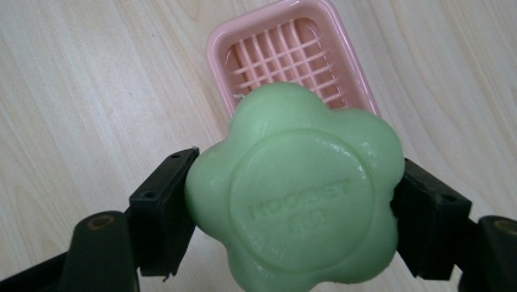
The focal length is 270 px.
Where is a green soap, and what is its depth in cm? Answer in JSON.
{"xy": [292, 185], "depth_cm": 6.7}
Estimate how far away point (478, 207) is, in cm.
19.0
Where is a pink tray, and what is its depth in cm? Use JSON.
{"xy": [282, 44], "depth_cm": 17.0}
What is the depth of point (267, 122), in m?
0.068
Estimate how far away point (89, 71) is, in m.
0.187
